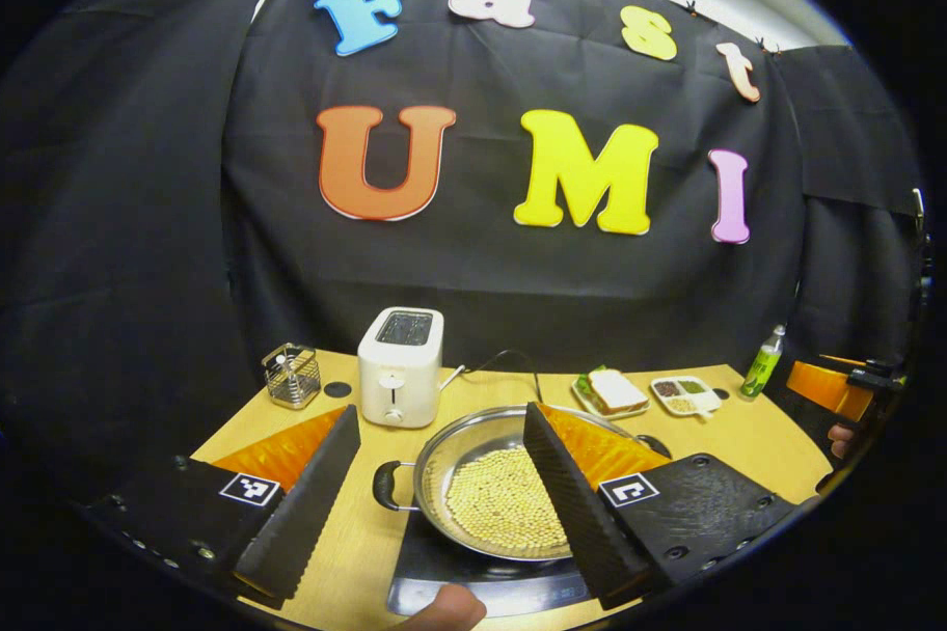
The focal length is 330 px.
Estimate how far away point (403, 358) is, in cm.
45.2
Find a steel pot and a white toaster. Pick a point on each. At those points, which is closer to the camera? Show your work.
Steel pot: at (444, 458), depth ≈ 31.7 cm
White toaster: at (399, 366), depth ≈ 44.8 cm
Depths: 31.7 < 44.8
Closer: steel pot
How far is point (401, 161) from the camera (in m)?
0.717
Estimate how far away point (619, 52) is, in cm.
64.5
